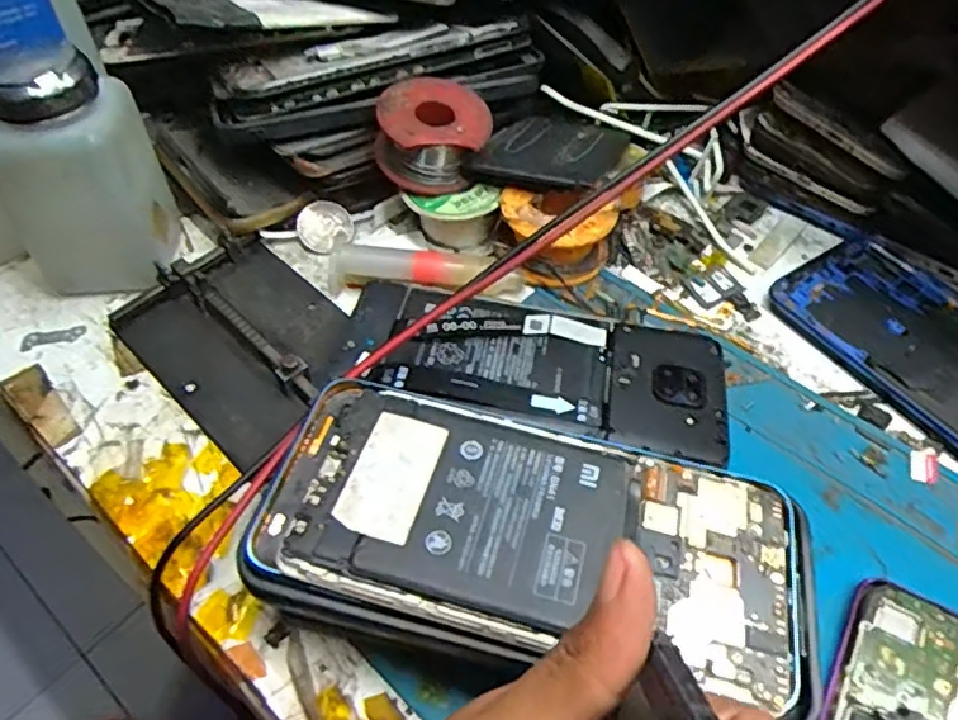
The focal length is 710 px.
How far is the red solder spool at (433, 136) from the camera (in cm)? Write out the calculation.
Opposite edges: (377, 134), (491, 134)
True size ≈ 5.5 cm
Size in the image = 491 - 377 = 114 px
Distance = focal length × true size / size in the image = 710 × 5.5 / 114 = 34.3 cm
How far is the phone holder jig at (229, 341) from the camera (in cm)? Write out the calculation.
Opposite edges: (165, 270), (301, 418)
True size ≈ 8.8 cm
Size in the image = √((301 - 165)² + (418 - 270)²) = 201 px
Distance = focal length × true size / size in the image = 710 × 8.8 / 201 = 31.1 cm
